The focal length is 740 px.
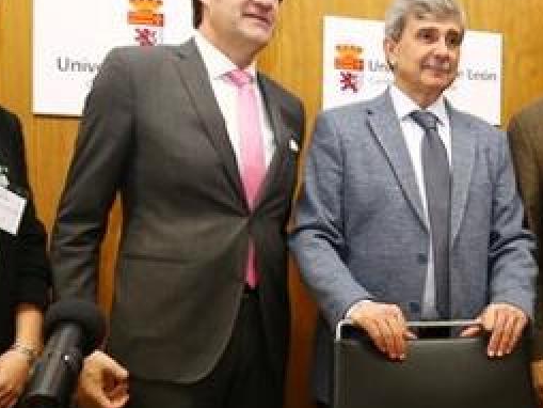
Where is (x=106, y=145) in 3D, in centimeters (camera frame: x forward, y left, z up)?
(189, 41, 14)

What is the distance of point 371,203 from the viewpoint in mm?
1928

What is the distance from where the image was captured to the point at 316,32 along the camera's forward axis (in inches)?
102

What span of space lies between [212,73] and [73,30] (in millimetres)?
646

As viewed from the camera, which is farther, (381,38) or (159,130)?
(381,38)

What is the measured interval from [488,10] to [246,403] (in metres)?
1.75

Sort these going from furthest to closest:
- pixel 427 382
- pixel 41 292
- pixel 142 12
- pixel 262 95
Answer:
pixel 142 12
pixel 262 95
pixel 41 292
pixel 427 382

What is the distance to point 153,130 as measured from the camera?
1.91 meters

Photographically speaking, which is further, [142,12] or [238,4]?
[142,12]

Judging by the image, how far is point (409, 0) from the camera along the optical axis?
2.04 meters

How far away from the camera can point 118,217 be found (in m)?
2.43

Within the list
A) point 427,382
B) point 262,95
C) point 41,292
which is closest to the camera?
point 427,382

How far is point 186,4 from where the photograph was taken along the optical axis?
8.20 feet

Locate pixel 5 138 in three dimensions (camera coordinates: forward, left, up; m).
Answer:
(1.81, 0.62, 0.15)

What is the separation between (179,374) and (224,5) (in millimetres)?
956

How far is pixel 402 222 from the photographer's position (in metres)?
1.92

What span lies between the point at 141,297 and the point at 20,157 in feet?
1.43

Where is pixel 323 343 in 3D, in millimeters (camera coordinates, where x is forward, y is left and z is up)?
(1994, -145, -383)

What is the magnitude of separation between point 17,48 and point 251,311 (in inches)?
45.6

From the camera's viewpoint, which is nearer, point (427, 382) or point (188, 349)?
point (427, 382)

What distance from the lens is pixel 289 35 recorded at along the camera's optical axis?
258 centimetres

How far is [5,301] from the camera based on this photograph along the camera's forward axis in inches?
66.3

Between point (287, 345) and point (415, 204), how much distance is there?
515 mm
